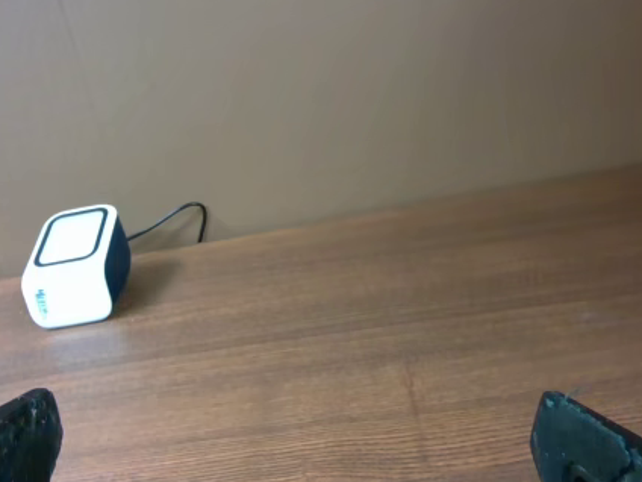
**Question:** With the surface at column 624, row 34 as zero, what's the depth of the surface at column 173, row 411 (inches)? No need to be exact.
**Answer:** -8

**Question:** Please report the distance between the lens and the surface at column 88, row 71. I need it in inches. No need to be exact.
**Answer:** 21

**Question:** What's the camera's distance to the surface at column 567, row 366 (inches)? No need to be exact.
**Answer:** 14

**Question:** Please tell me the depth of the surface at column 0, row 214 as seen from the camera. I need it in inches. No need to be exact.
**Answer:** 24

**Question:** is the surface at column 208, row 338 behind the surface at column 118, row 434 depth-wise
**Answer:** Yes

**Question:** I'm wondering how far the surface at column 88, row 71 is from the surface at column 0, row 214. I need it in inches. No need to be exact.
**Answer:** 9

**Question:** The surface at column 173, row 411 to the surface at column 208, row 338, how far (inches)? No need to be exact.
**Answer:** 3

